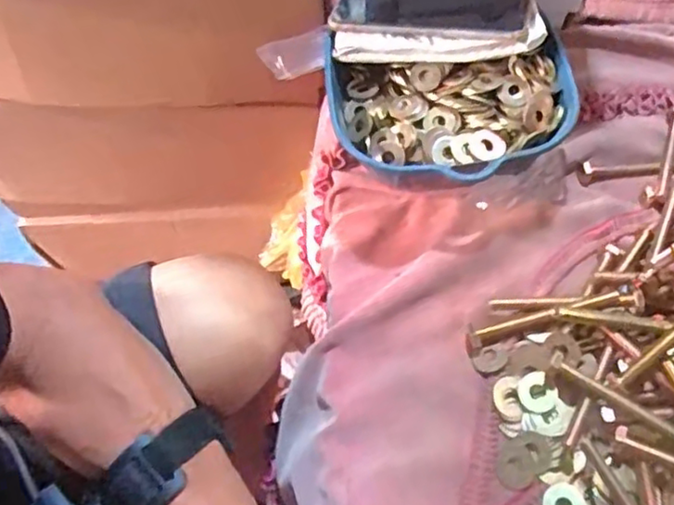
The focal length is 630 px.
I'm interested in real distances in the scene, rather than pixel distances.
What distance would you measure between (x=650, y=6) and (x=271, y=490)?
0.557 meters

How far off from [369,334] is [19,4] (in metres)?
0.394

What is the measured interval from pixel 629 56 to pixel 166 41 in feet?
1.398

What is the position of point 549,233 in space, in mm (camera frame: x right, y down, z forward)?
(162, -15, 473)

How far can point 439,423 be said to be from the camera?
1.403 ft

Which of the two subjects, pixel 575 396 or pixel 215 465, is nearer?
pixel 215 465

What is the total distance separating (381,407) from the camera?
43.6 cm

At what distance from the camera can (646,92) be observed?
1.747 ft

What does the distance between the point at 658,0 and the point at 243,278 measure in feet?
1.600

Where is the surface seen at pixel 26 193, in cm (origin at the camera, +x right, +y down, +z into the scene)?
(-34.6, -7.2, 74.6)

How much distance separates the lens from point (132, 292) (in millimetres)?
440

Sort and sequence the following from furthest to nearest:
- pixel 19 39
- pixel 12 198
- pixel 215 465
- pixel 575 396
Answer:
pixel 12 198 → pixel 19 39 → pixel 575 396 → pixel 215 465

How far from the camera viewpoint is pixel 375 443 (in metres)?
0.429

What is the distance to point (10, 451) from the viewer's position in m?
0.418

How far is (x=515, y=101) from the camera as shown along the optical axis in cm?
46.5

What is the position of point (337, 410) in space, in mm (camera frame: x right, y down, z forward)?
(2, 100, 445)

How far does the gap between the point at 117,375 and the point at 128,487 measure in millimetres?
57

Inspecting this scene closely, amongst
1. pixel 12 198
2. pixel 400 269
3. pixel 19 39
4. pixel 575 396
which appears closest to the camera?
pixel 575 396

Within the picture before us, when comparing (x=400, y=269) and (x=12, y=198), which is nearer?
(x=400, y=269)

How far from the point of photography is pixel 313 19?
1.803ft

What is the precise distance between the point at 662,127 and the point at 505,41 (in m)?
0.176

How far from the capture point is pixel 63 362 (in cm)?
37.6
